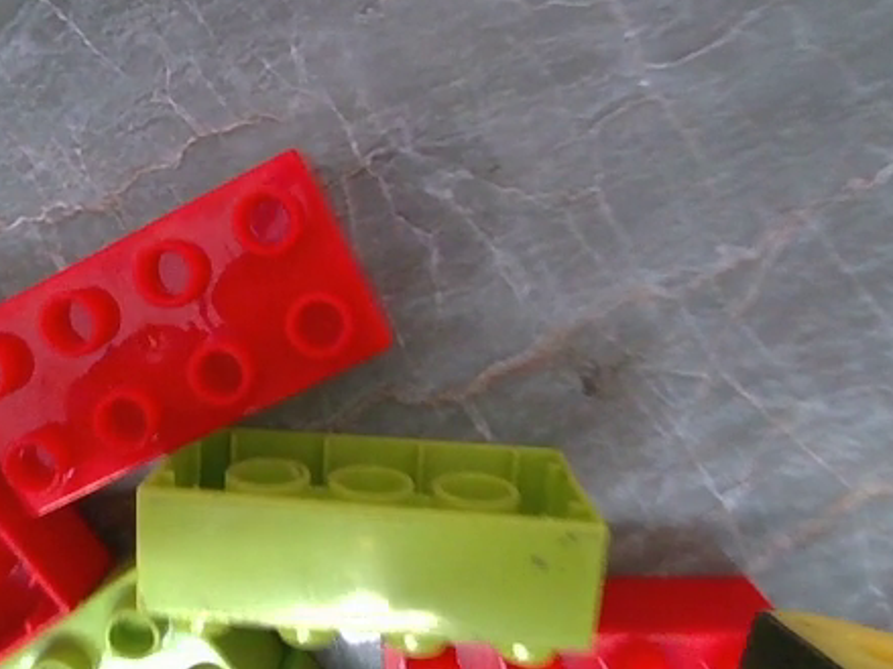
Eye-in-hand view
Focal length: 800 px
Operator: How far does the lime green brick extend at its longest?
Robot: roughly 0.064 metres
